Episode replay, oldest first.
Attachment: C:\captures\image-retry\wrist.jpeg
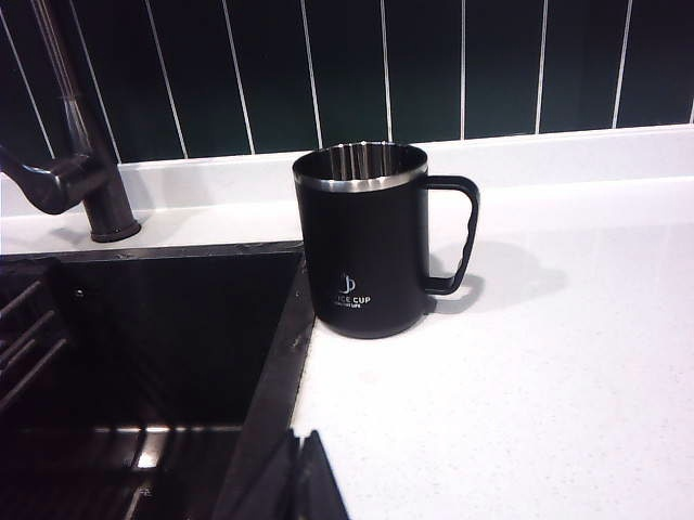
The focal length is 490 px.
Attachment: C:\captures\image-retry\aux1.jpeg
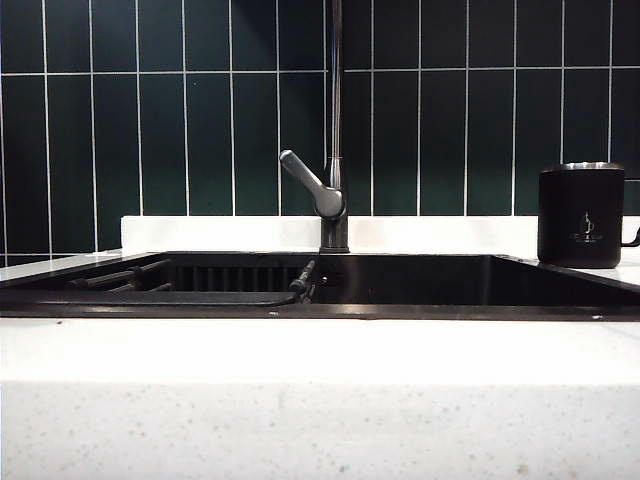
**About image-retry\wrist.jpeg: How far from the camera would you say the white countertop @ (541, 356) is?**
about 29.3 cm

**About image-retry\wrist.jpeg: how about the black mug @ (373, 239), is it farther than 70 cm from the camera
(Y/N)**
N

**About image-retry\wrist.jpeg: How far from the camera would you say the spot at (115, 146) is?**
about 56.2 cm

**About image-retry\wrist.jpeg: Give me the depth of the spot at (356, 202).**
about 27.6 cm

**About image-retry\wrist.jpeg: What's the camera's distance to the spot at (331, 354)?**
about 31.4 cm

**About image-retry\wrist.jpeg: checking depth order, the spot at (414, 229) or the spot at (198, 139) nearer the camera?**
the spot at (414, 229)

